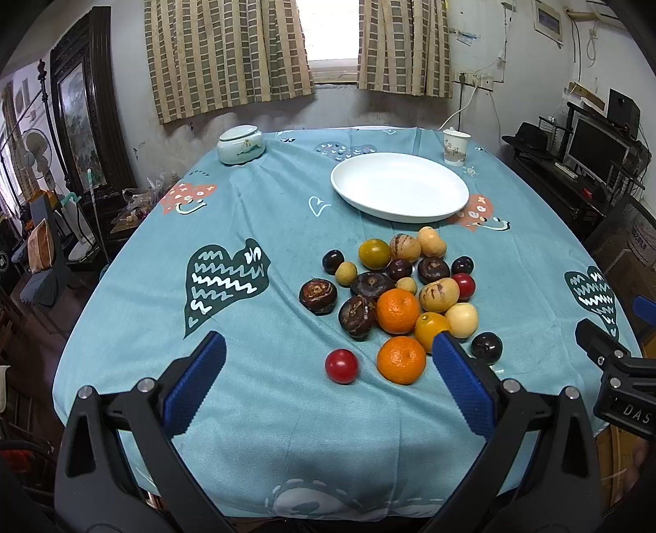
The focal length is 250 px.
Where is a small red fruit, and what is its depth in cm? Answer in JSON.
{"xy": [340, 365], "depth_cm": 20.3}
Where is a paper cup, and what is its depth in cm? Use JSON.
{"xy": [456, 141], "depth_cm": 50.0}
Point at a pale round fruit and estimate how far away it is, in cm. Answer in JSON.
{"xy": [463, 315], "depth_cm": 21.9}
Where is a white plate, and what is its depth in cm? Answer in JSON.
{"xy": [399, 187], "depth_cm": 45.6}
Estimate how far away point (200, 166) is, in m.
0.616
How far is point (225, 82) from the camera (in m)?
0.903
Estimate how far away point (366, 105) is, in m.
1.095
